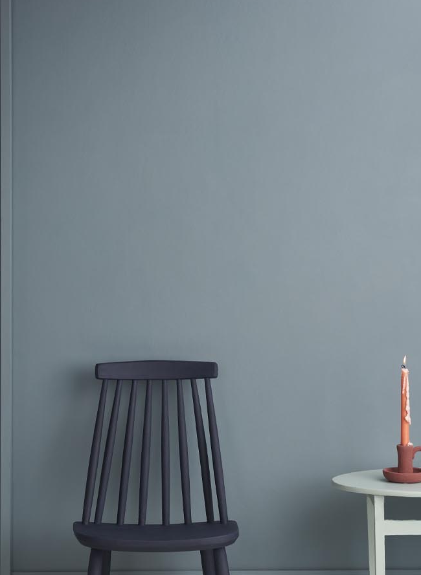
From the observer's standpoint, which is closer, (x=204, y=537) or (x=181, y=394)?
(x=204, y=537)

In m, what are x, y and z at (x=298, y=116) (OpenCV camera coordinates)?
(0.27, -0.52, 2.38)

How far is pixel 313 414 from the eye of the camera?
2.34 meters

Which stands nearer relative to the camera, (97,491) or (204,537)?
(204,537)

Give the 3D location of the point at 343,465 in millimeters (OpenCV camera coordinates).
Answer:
(403, 541, 2334)

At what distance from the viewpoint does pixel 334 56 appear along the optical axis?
7.84 ft

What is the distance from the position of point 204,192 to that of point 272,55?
0.47 metres

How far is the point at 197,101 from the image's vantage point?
2.36 meters

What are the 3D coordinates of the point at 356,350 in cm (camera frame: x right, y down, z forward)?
(44, 19, 236)

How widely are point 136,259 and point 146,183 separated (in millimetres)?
236

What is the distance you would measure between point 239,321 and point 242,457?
0.42 m

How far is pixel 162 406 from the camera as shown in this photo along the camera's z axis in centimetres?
221

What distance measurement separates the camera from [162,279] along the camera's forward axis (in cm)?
234

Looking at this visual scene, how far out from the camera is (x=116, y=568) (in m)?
2.26

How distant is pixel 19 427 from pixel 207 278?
0.73 m

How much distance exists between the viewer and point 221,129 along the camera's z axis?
2.36 metres

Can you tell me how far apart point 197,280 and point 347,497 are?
801mm

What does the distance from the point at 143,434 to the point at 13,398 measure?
42 centimetres

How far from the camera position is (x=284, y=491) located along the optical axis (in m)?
2.32

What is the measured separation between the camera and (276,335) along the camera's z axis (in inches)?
92.3
